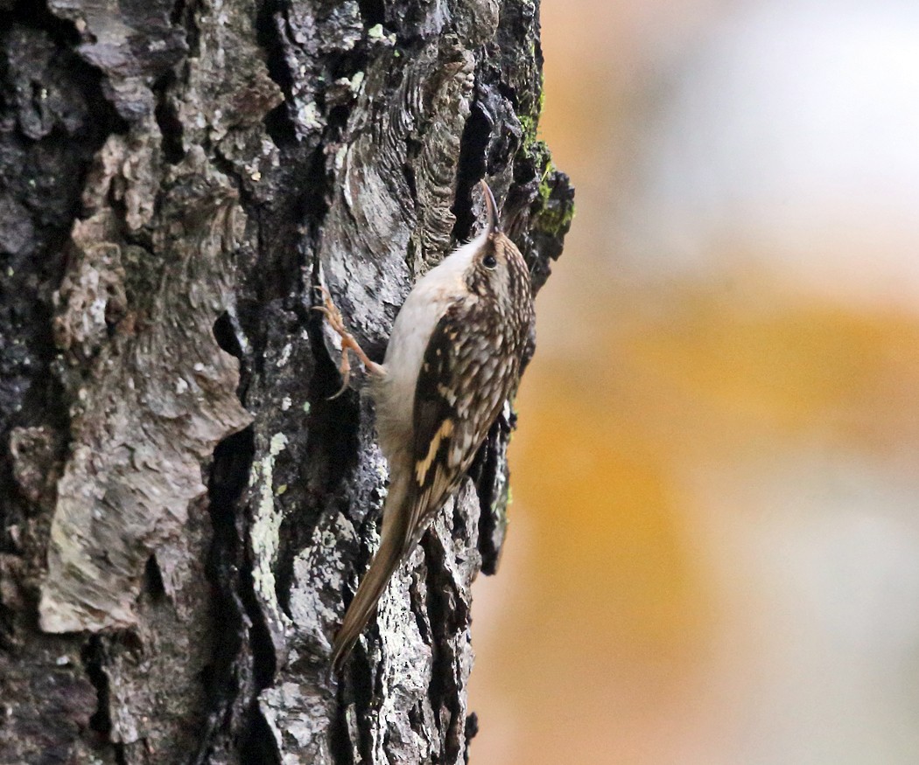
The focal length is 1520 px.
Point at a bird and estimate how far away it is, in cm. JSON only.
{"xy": [438, 393], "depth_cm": 38.3}
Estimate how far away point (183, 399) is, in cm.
28.7
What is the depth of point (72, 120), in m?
0.274
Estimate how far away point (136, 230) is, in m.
0.280
